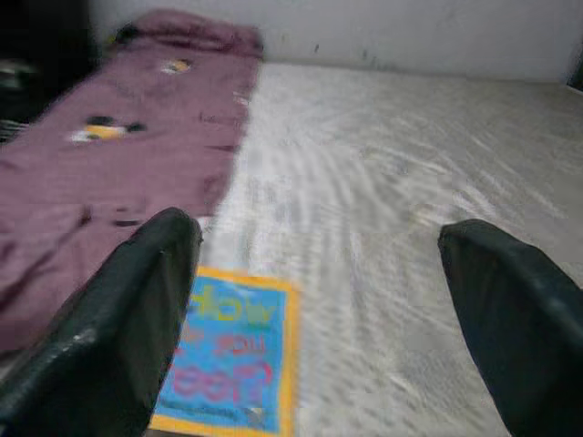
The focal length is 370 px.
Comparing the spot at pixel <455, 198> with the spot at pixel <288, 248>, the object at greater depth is the spot at pixel <455, 198>.
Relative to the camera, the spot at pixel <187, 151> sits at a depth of 70 cm.
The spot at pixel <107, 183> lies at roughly 58 cm from the camera.
